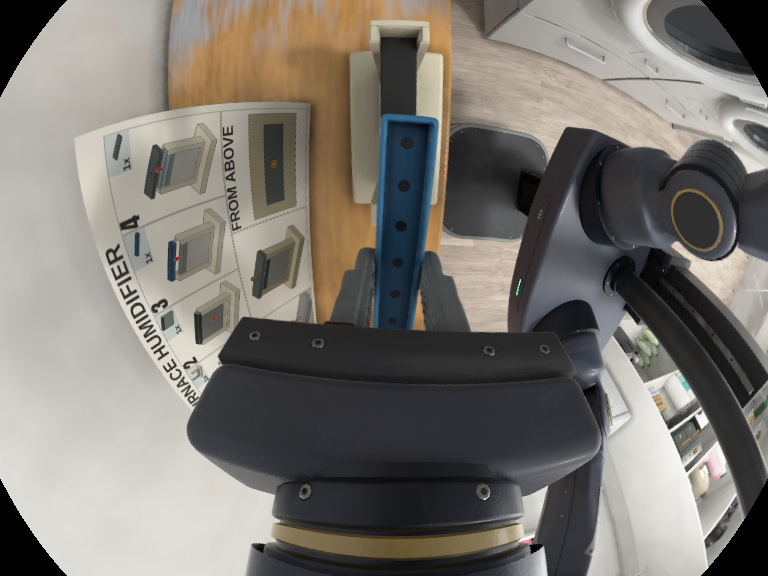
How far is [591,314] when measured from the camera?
1.206 ft

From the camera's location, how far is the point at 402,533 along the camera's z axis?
2.8 cm

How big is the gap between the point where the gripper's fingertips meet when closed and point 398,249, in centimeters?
1.1

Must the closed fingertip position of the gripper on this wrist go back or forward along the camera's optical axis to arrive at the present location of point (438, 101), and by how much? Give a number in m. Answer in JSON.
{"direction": "forward", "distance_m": 0.103}

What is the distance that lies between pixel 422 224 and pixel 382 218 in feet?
0.071

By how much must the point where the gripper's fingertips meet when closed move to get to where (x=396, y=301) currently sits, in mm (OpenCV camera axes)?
(0, 25, 14)

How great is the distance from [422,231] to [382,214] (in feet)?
0.076

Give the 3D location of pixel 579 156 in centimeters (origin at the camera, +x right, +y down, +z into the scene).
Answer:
(27.1, -18.2, 25.3)

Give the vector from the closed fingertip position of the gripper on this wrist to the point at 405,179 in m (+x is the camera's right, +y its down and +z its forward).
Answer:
(0.003, -0.043, -0.031)

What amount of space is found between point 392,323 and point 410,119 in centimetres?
13.5

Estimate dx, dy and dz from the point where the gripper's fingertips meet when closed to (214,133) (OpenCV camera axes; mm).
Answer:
(-191, -151, 38)

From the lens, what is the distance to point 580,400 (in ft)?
0.173

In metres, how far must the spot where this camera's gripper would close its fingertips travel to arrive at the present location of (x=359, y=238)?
0.264

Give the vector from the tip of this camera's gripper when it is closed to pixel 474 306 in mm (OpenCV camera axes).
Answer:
(557, 131, 1383)

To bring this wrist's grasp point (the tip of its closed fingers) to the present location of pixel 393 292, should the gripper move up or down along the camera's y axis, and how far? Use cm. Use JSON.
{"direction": "down", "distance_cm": 1.9}

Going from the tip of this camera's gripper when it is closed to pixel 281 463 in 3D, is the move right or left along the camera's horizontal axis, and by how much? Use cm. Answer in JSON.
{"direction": "left", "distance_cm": 3.0}

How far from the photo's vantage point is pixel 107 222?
135mm

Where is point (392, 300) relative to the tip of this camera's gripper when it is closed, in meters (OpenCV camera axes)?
(-0.003, 0.024, 0.014)

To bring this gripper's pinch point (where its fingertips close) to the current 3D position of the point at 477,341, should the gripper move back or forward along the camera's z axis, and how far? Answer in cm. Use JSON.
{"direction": "back", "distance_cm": 8.8}

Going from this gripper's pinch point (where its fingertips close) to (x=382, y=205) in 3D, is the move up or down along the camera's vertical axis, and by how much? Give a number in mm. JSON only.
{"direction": "up", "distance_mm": 26}
